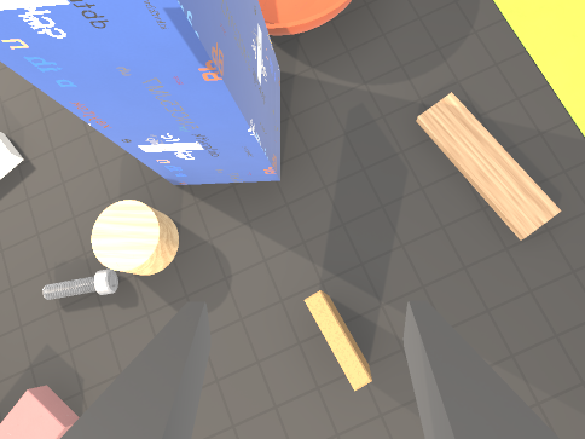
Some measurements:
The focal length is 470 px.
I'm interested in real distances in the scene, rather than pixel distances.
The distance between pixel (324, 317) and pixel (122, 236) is 14cm.
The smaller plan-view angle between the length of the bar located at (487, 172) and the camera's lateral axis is 55 deg.
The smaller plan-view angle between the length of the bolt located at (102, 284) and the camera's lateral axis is 9 deg.
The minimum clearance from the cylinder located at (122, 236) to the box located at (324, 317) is 10cm.
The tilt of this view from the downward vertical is 14 deg.
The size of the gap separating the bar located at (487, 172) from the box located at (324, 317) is 11cm.
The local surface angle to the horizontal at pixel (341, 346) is 0 deg.
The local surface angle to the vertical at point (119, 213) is 90 deg.
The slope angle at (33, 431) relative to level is 0 deg.
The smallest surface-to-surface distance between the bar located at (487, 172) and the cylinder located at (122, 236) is 17cm.
